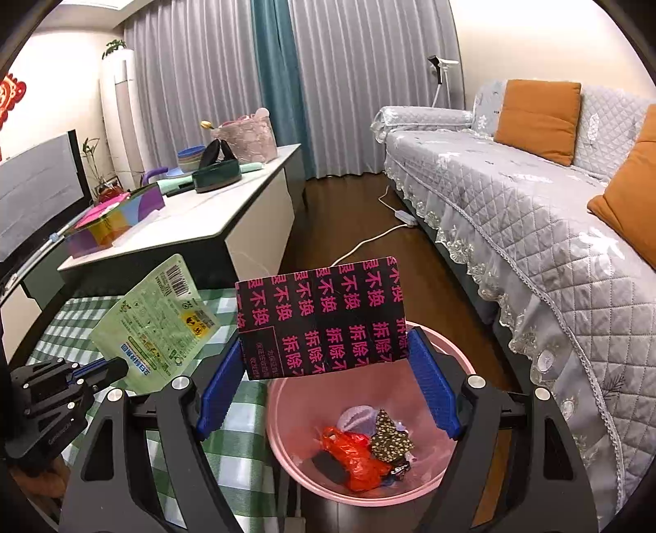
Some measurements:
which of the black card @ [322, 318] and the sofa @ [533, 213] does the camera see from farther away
The sofa

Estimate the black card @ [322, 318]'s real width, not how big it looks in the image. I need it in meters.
0.048m

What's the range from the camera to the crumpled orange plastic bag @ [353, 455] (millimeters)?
313mm

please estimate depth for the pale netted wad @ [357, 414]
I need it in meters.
0.372m

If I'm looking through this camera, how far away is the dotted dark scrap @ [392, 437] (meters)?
0.353m

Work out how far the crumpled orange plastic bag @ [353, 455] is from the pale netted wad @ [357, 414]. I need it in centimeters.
7.6cm

